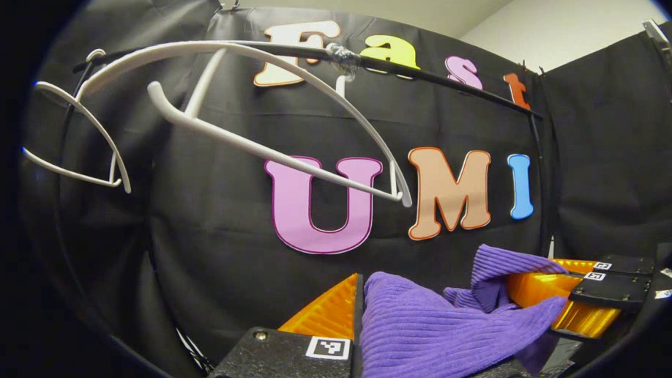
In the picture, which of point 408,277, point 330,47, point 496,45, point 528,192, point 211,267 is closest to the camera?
point 330,47

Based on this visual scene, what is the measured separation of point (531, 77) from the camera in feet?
2.600

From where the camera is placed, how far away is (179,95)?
49.6 cm

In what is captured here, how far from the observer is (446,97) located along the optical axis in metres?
0.661

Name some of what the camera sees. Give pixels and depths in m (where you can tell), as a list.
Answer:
- black rail (413, 71): 0.254 m
- purple ribbed garment (427, 331)
- bare white hanger (281, 119)

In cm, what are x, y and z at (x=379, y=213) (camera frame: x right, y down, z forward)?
(11.3, 7.5, 60.7)

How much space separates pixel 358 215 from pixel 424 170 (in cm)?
23.2

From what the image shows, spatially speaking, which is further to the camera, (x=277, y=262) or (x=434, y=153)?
(x=434, y=153)

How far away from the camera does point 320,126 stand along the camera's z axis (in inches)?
24.05

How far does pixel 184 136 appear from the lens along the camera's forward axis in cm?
52.6

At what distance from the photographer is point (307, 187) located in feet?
1.967

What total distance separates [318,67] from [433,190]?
537mm

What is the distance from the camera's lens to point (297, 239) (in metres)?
0.579

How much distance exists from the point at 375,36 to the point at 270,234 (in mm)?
795

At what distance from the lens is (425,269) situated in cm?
60.3

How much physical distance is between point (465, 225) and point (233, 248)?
65.4 centimetres

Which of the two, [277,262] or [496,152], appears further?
[496,152]

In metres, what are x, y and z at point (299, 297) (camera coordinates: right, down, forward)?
(-0.102, 0.320, 0.543)
